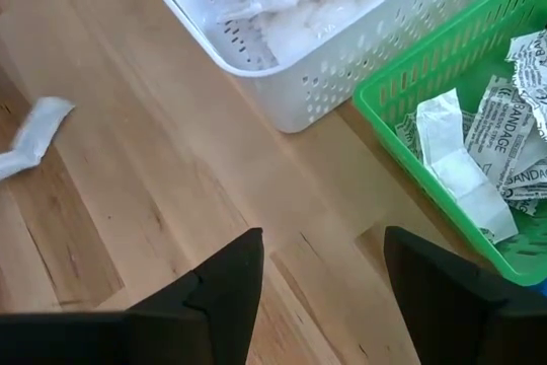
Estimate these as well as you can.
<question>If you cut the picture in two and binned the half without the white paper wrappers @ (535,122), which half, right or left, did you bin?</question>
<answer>Left.</answer>
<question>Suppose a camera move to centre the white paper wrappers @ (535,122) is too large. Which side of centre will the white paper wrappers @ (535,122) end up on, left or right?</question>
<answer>Left.</answer>
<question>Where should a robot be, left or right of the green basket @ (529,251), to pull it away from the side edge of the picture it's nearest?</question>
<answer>Left.</answer>
